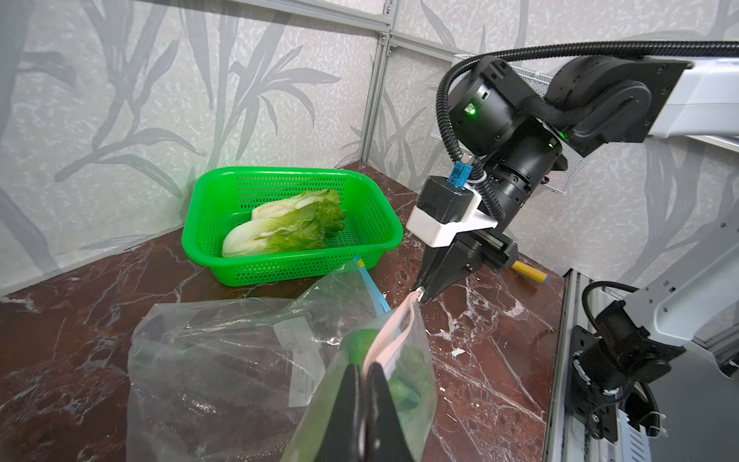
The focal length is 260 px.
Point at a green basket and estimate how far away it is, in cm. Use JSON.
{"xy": [232, 189], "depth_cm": 55.8}
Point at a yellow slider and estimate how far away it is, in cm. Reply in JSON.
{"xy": [529, 272], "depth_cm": 62.9}
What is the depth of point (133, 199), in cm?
47.5
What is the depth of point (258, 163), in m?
0.654
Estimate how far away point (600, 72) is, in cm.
21.0
